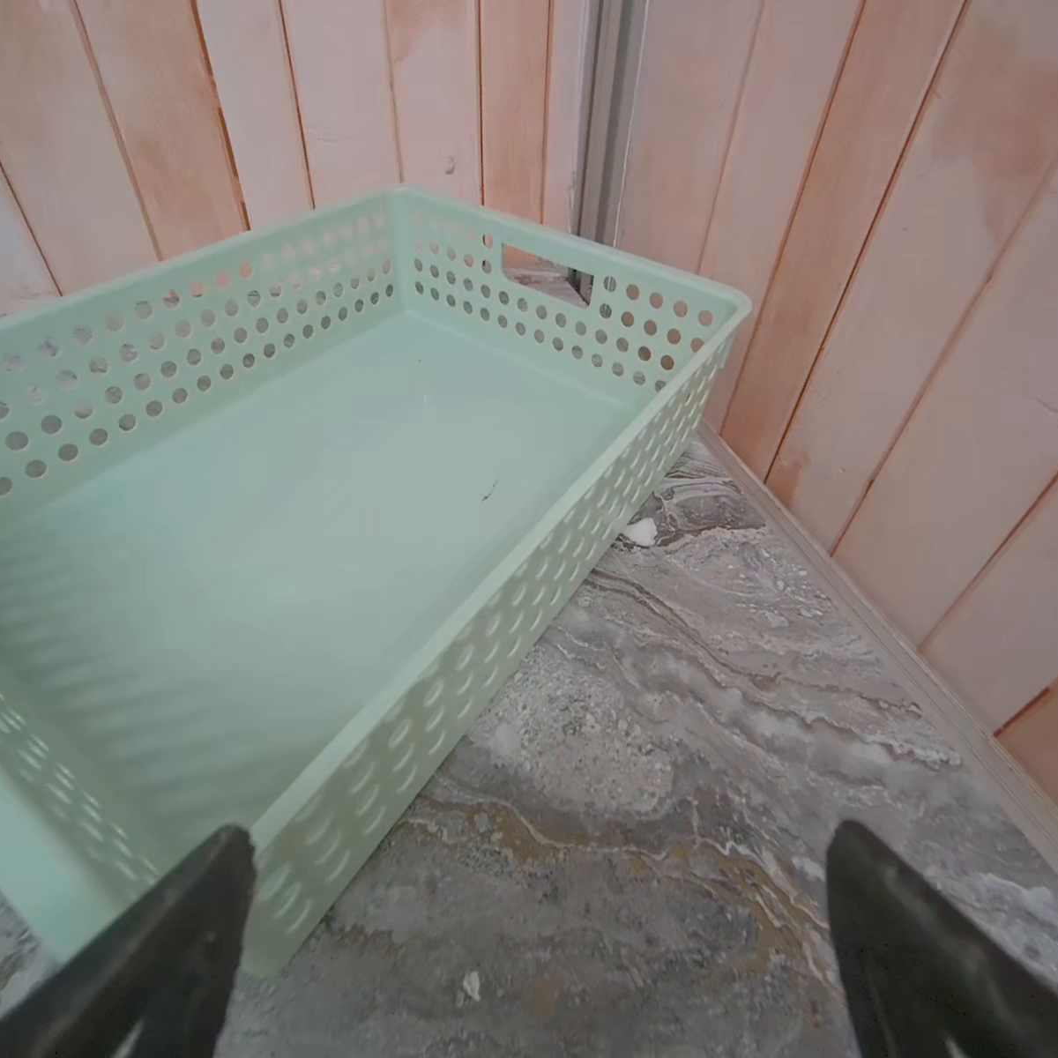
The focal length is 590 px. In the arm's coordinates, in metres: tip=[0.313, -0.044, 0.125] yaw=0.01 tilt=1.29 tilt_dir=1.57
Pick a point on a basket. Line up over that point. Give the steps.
Basket: pixel (175, 541)
Where the gripper would land: (522, 1009)
Gap right in the picture ≈ -0.162 m
Gap up in the picture ≈ 0.162 m
Picture right, in the arm's axes = (cos(yaw), sin(yaw)) = (cos(0.01), sin(0.01)) = (1.000, 0.010)
Picture up, in the arm's axes = (-sin(yaw), cos(yaw)) = (-0.010, 1.000)
Move = gap right × picture right + gap up × picture up = -0.162 × (1.000, 0.010) + 0.162 × (-0.010, 1.000) = (-0.164, 0.160) m
Goal = tip + move = (0.313, -0.044) + (-0.164, 0.160) = (0.149, 0.116) m
Length of the move = √((-0.164)² + 0.160²) = 0.229 m
Lined up before the move (within 0.02 m)? 0.229 ≥ 0.02, so no
